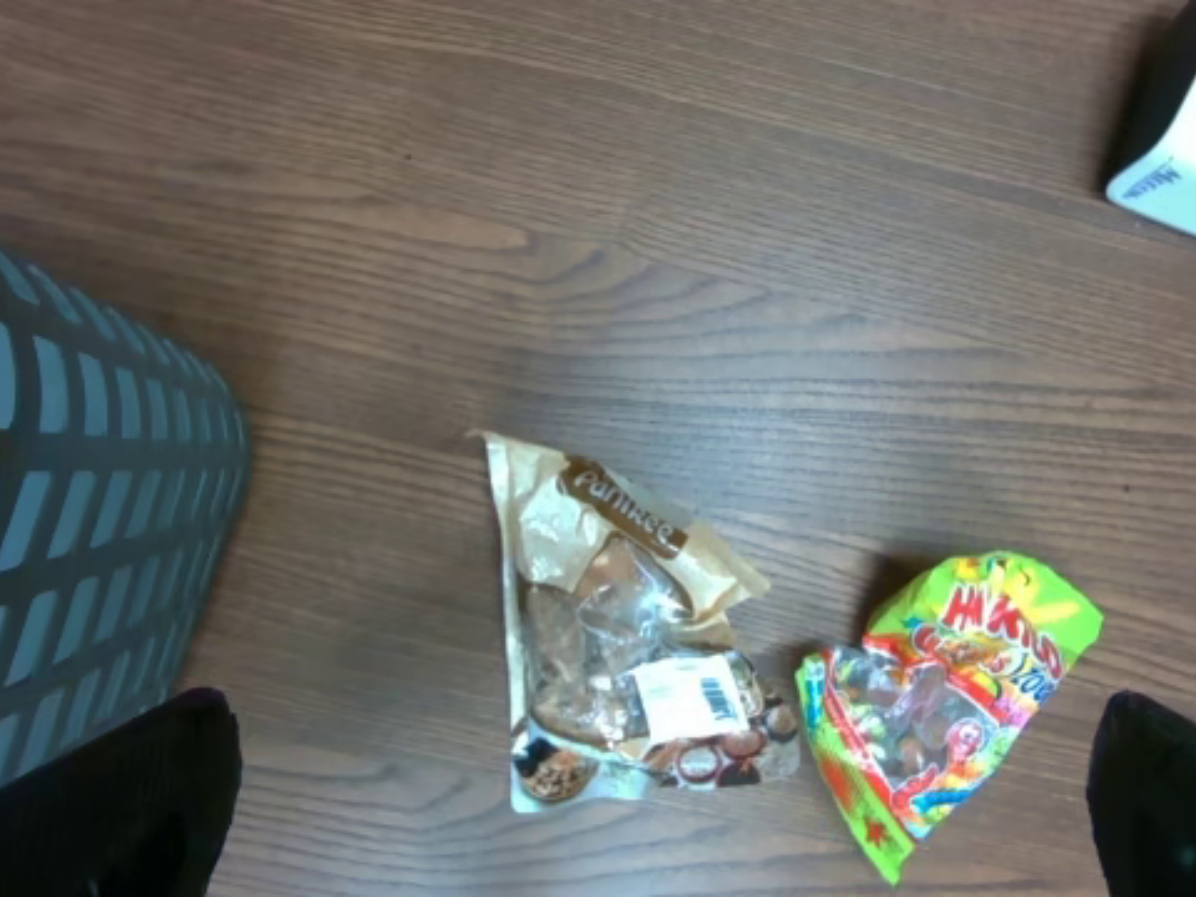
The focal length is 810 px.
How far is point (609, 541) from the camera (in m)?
0.404
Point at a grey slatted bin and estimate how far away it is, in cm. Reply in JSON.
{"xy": [48, 432], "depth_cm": 21.0}
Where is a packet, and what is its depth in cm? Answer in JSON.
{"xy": [918, 701], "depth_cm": 40.1}
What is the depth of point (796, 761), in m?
0.423
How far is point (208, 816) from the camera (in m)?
0.090
